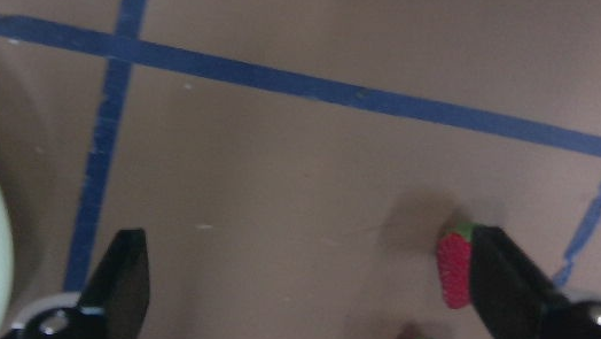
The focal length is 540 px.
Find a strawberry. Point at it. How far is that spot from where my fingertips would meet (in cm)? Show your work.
Where the fingertips would meet: at (307, 243), depth ≈ 15.9 cm
Strawberry: at (454, 246), depth ≈ 23.9 cm
Forward = object depth - fingertip depth = 23.9 - 15.9 = 8.0 cm
Right of the fingertips ≈ 7.1 cm
Down from the fingertips ≈ 2.1 cm
Straight-line distance = sqrt(forward^2 + right^2 + down^2) = sqrt(8.0^2 + 7.1^2 + 2.1^2) = 10.9 cm
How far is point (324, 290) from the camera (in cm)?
25.9
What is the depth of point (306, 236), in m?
0.247
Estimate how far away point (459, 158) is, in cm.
24.4
